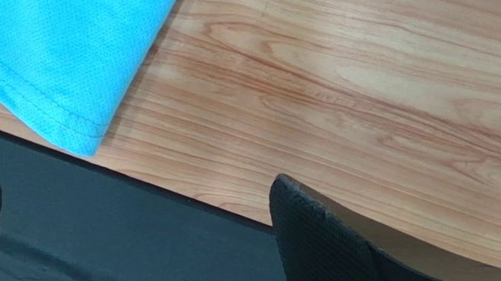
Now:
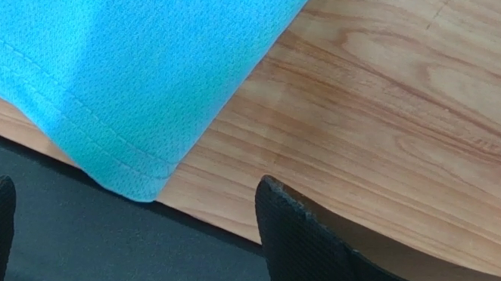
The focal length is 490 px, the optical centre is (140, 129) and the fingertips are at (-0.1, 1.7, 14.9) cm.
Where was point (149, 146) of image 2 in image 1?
[84, 114]
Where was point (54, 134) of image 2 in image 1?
[17, 111]
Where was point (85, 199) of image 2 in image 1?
[50, 168]
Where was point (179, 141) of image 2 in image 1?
[104, 109]
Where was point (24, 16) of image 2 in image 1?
out of view
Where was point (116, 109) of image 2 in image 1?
[60, 91]
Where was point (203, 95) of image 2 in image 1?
[117, 76]
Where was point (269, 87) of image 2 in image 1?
[166, 69]
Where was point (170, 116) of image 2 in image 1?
[95, 92]
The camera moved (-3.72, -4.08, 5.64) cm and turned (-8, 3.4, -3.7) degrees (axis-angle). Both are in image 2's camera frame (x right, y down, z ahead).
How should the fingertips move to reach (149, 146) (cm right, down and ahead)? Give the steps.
In image 1: (84, 114)
Lens distortion: small
Corrected for the turn = (84, 114) rotated by (8, -3.4, 3.7) degrees = (57, 40)
Shift in y = 40 - 146 = -106 px
Pixels from centre = 40 - 129 = -89 px
Depth = (focal length * move down - pixels from centre * move ahead) / shift = (490 * (-4.08) - (-89) * 5.64) / (-106) = (-1999.2 - (-501.96)) / (-106) = -1497.24 / (-106) = 14.1 cm
Right of the camera = (x - centre x) * depth / focal length = (149 - 140) * 14.1 / 490 = 0.3 cm
Down from the camera = (y - centre y) * depth / focal length = (146 - 129) * 14.1 / 490 = 0.5 cm
From the fingertips = (right, down, depth) - fingertips = (0.3, 0.5, 14.1) - (-0.1, 1.7, 14.9) = (0.4, -1.2, -0.8) cm
Between the fingers? maybe
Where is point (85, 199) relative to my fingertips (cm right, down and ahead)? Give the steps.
In image 1: (50, 168)
Lens distortion: small
Corrected for the turn = (50, 168) rotated by (8, -3.4, 3.7) degrees = (19, 93)
Shift in y = 93 - 199 = -106 px
Pixels from centre = 93 - 129 = -36 px
Depth = (focal length * move down - pixels from centre * move ahead) / shift = (490 * (-4.08) - (-36) * 5.64) / (-106) = (-1999.2 - (-203.04)) / (-106) = -1796.16 / (-106) = 16.9 cm
Right of the camera = (x - centre x) * depth / focal length = (85 - 140) * 16.9 / 490 = -1.9 cm
Down from the camera = (y - centre y) * depth / focal length = (199 - 129) * 16.9 / 490 = 2.4 cm
From the fingertips = (right, down, depth) - fingertips = (-1.9, 2.4, 16.9) - (-0.1, 1.7, 14.9) = (-1.8, 0.7, 2.0) cm
Between the fingers? no
